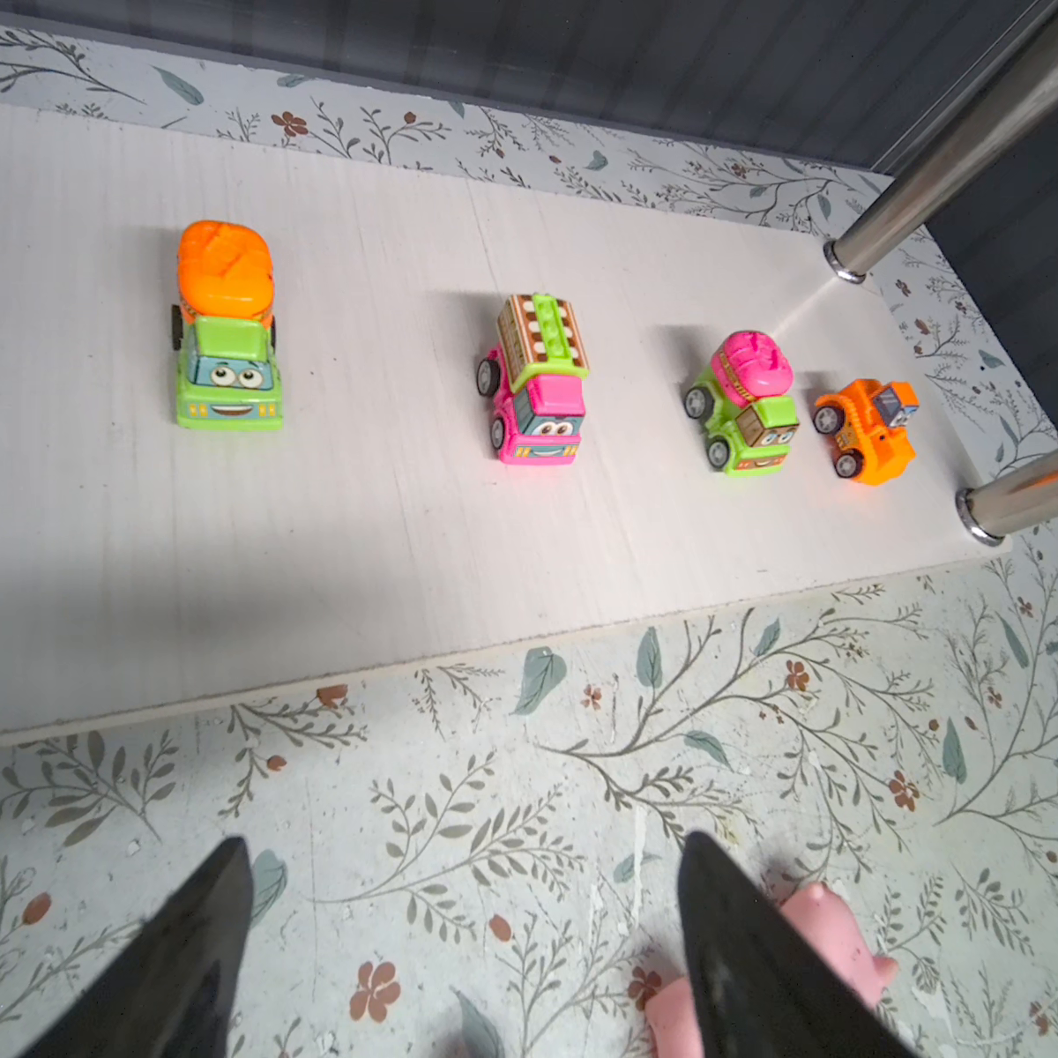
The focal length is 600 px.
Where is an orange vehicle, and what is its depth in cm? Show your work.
Location: (866, 413)
Opposite edges: (859, 479), (868, 379)
Span in the image = √((868 − 859)² + (479 − 379)²) = 100 px
Actual span ≈ 4.5 cm
Depth = focal length × actual span / span in the image = 600 × 4.5 / 100 = 27.0 cm
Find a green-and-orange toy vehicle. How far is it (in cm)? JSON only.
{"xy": [226, 314], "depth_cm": 16.5}
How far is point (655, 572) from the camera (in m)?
0.221
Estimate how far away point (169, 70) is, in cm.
32.1
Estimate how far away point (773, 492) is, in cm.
26.0
